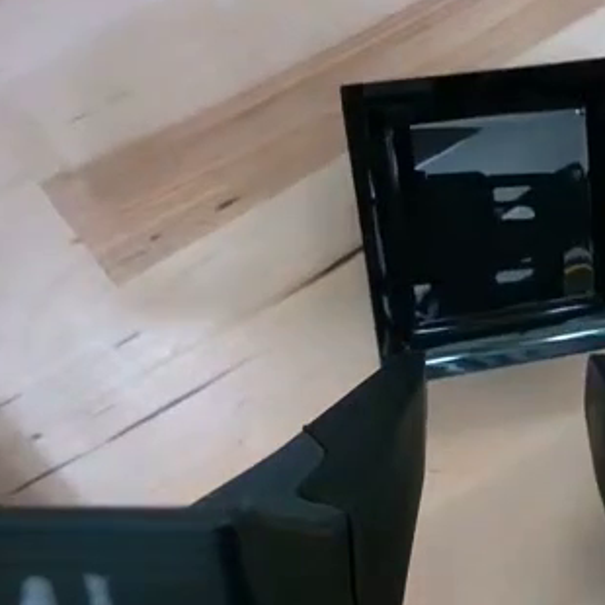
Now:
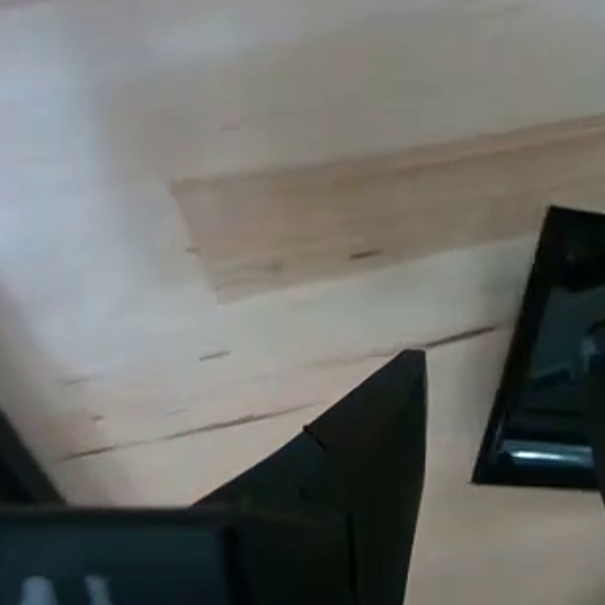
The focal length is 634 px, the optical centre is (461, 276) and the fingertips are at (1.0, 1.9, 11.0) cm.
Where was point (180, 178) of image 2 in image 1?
[50, 176]
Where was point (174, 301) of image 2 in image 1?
[75, 295]
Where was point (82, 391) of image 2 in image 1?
[15, 410]
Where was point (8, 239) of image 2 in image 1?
out of view
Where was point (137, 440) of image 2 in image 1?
[81, 451]
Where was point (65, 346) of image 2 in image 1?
out of view
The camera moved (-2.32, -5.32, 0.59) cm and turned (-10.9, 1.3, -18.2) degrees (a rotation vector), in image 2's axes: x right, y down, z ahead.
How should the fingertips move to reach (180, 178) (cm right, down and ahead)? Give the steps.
Match in image 1: (50, 176)
Lens distortion: small
Corrected for the turn = (50, 176) rotated by (10.9, -1.3, 18.2) degrees = (76, -94)
Parallax in y = -94 − 178 = -272 px
Pixels from centre = -94 − 276 = -370 px
Depth = (focal length × move down − pixels from centre × move ahead) ÷ parallax = (634 × (-5.32) − (-370) × 0.59) ÷ (-272) = (-3372.88 − (-218.3)) ÷ (-272) = -3154.58 ÷ (-272) = 11.6 cm
Right of the camera = (x − centre x) × depth ÷ focal length = (180 − 461) × 11.6 ÷ 634 = -5.1 cm
Down from the camera = (y − centre y) × depth ÷ focal length = (178 − 276) × 11.6 ÷ 634 = -1.8 cm
From the fingertips = (right, down, depth) − fingertips = (-5.1, -1.8, 11.6) − (1.0, 1.9, 11.0) = (-6.1, -3.7, 0.6) cm
Would the fingertips close on that exact spot? no
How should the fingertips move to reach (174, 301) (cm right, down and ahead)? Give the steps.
Match in image 1: (75, 295)
Lens distortion: small
Corrected for the turn = (75, 295) rotated by (10.9, -1.3, 18.2) degrees = (76, 44)
Parallax in y = 44 − 301 = -257 px
Pixels from centre = 44 − 276 = -232 px
Depth = (focal length × move down − pixels from centre × move ahead) ÷ parallax = (634 × (-5.32) − (-232) × 0.59) ÷ (-257) = (-3372.88 − (-136.88)) ÷ (-257) = -3236 ÷ (-257) = 12.6 cm
Right of the camera = (x − centre x) × depth ÷ focal length = (174 − 461) × 12.6 ÷ 634 = -5.7 cm
Down from the camera = (y − centre y) × depth ÷ focal length = (301 − 276) × 12.6 ÷ 634 = 0.5 cm
From the fingertips = (right, down, depth) − fingertips = (-5.7, 0.5, 12.6) − (1.0, 1.9, 11.0) = (-6.7, -1.4, 1.6) cm
Would the fingertips close on that exact spot? no
